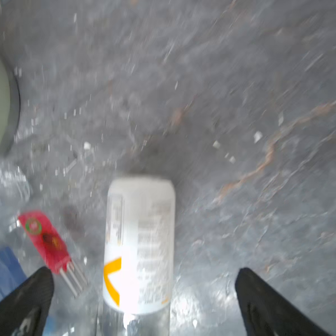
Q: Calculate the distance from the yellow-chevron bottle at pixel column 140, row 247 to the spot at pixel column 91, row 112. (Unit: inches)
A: 6.8 inches
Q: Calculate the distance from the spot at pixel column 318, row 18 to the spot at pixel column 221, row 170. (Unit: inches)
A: 8.3 inches
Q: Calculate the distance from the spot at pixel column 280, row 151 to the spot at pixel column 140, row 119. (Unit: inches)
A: 6.6 inches
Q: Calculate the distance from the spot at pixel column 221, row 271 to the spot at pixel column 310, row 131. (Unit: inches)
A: 7.0 inches
